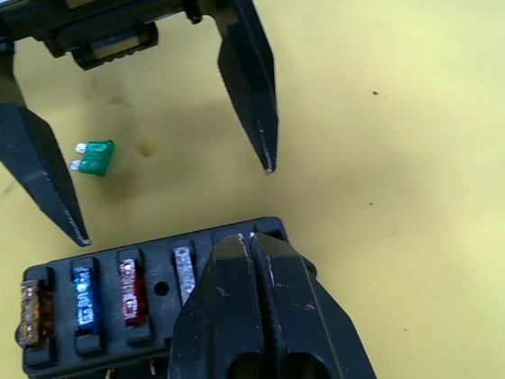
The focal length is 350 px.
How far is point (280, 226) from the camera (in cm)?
12.2
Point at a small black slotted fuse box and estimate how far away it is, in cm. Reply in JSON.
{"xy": [101, 310], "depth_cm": 11.1}
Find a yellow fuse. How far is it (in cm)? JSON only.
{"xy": [34, 328], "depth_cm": 10.4}
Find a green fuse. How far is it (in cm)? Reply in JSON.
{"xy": [96, 152], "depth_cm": 16.3}
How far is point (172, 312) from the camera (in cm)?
11.0
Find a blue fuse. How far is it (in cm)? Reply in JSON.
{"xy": [85, 284], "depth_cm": 11.1}
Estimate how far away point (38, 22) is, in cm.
12.2
